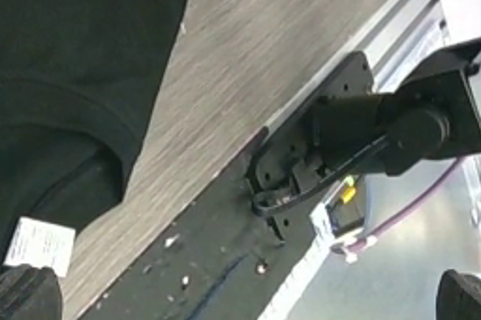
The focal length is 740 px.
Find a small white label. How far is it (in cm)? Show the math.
Pixel: (42, 245)
Edge pixels: (11, 240), (69, 254)
Apparent size = √((69 − 11)² + (254 − 240)²) = 60 px
True size ≈ 2.9 cm
Distance from the camera = focal length × true size ÷ apparent size = 740 × 2.9 ÷ 60 = 35.8 cm
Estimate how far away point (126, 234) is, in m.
0.429
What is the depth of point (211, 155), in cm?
49.5
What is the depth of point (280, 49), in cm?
56.7
